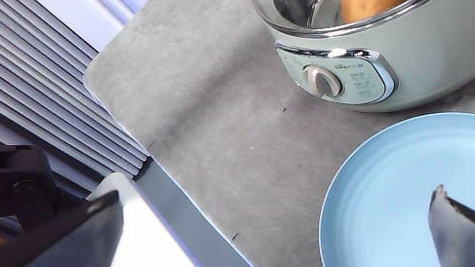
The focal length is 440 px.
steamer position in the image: <446, 41>
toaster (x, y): no toaster in view
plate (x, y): <397, 221>
